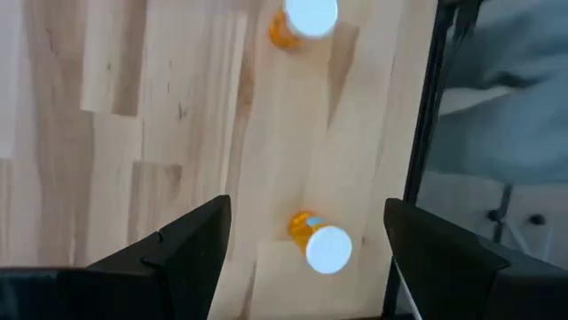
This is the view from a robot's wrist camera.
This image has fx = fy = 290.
To fit around the pill bottle @ [322, 240], the fingers should spread 3.8 cm.
